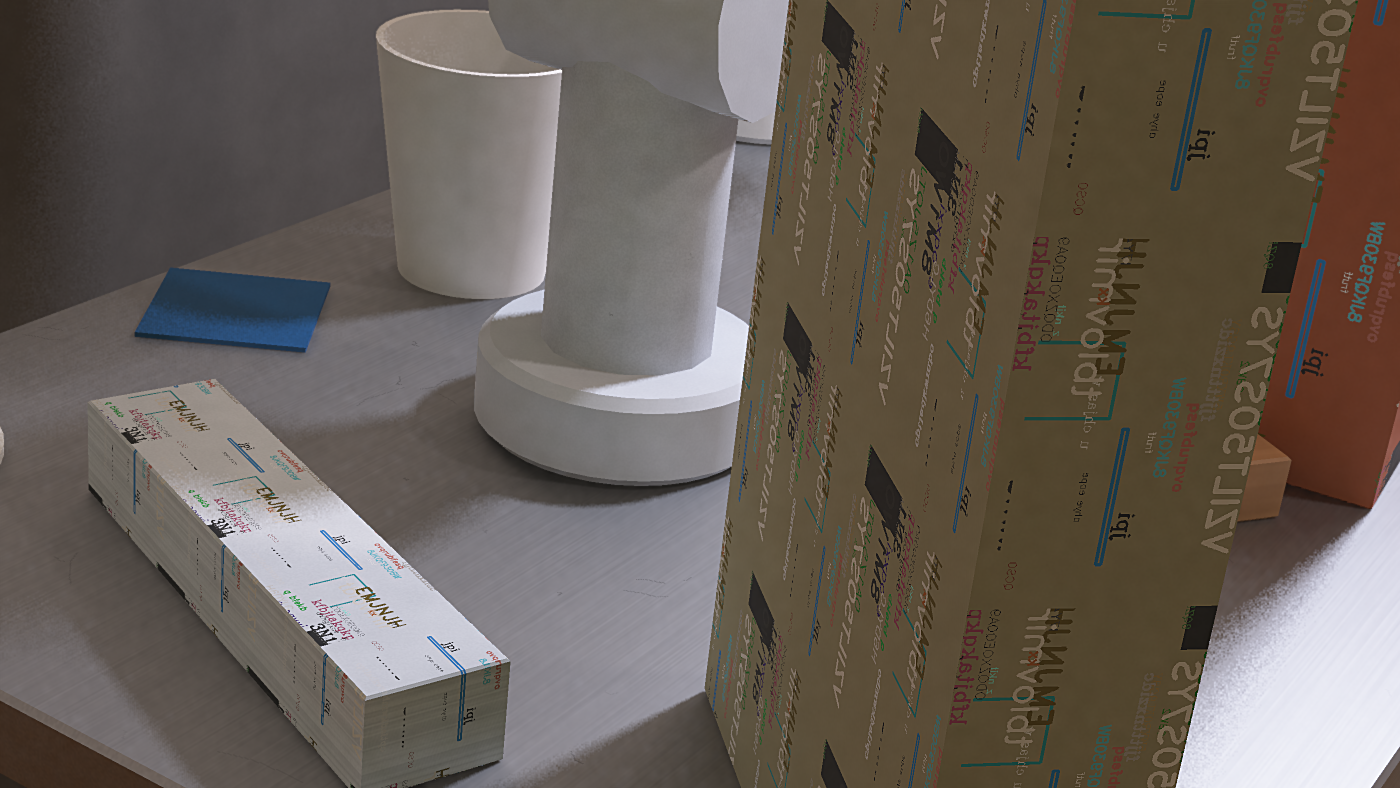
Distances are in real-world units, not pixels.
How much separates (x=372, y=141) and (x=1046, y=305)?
3.870ft

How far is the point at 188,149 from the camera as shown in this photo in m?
1.42

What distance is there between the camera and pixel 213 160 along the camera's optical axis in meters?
1.45

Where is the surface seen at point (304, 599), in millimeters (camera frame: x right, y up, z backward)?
(-115, -60, -665)

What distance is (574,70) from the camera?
2.604 ft

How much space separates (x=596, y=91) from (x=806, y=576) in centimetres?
25.4

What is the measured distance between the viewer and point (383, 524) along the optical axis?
2.560ft

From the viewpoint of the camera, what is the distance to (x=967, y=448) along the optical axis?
475 millimetres

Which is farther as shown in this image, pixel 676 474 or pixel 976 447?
pixel 676 474

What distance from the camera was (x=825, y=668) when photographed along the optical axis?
577 mm

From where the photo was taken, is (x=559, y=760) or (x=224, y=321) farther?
(x=224, y=321)

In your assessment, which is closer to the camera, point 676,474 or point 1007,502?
point 1007,502

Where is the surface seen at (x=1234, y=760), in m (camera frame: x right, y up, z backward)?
(0.164, -0.113, -0.702)

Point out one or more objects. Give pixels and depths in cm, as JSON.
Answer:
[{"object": "tile", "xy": [234, 310], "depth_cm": 92.1}, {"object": "cup", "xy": [467, 154], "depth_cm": 92.5}]

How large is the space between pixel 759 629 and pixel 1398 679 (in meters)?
0.24

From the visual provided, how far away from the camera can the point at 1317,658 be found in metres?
0.76

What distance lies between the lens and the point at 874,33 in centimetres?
53.9

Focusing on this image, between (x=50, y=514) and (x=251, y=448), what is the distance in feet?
0.25
